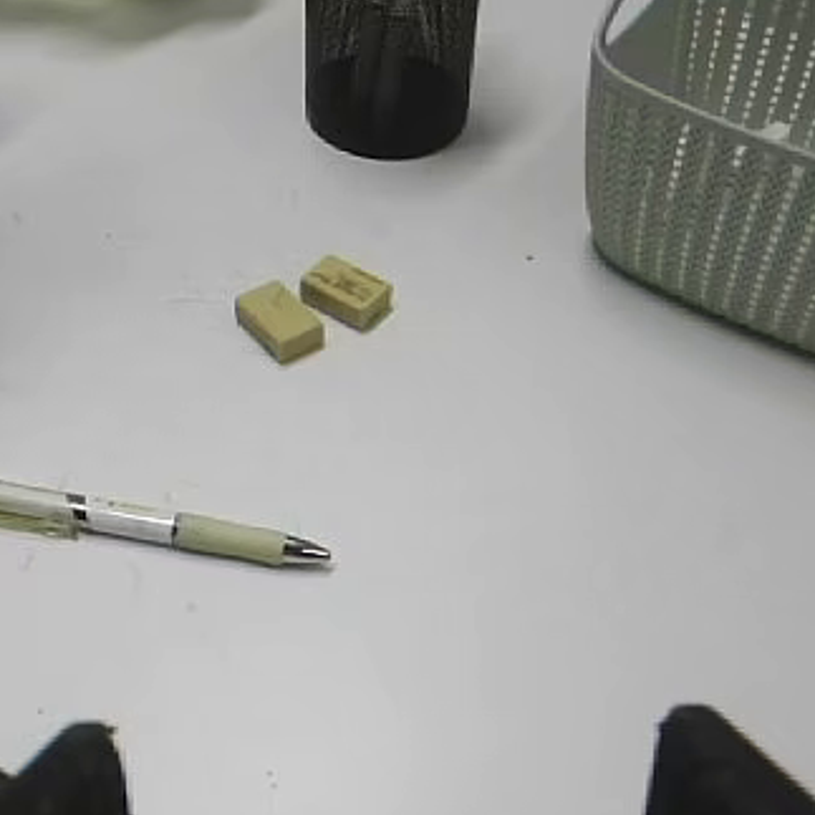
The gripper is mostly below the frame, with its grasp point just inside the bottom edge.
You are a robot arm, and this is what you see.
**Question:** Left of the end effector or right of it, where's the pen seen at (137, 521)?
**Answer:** left

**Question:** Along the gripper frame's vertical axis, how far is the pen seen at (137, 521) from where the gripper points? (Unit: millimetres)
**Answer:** down 96

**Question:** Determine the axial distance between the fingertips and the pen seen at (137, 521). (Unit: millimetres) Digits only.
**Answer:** 296

